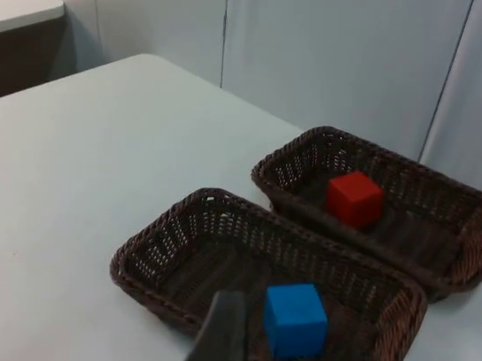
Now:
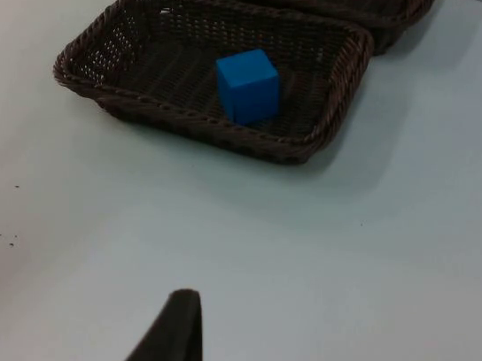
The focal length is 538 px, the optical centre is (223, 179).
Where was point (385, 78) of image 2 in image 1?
[434, 331]
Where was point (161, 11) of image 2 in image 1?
[222, 214]
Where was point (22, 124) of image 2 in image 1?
[66, 304]
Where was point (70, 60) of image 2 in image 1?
[128, 257]
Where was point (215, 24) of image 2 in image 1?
[272, 239]
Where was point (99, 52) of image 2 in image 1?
[156, 248]
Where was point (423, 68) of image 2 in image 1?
[474, 329]
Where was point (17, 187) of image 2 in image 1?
out of view
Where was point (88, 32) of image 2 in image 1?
[151, 228]
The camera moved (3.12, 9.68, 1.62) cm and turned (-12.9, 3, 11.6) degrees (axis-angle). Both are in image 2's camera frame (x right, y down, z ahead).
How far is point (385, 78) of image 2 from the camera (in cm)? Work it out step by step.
In image 1: (434, 331)
Lens distortion: small
Corrected for the turn = (434, 331) rotated by (12.9, -3, -11.6) degrees = (410, 165)
Parallax in y = 165 - 78 = 87 px
Pixels from centre = 165 - 179 = -14 px
Depth = (focal length * move down - pixels from centre * move ahead) / parallax = (538 * 9.68 - (-14) * 1.62) / 87 = (5207.84 - (-22.68)) / 87 = 5230.52 / 87 = 60.1 cm
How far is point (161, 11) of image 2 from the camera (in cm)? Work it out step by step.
In image 1: (222, 214)
Lens distortion: small
Corrected for the turn = (222, 214) rotated by (12.9, -3, -11.6) degrees = (188, 95)
Parallax in y = 95 - 11 = 84 px
Pixels from centre = 95 - 179 = -84 px
Depth = (focal length * move down - pixels from centre * move ahead) / parallax = (538 * 9.68 - (-84) * 1.62) / 84 = (5207.84 - (-136.08)) / 84 = 5343.92 / 84 = 63.6 cm
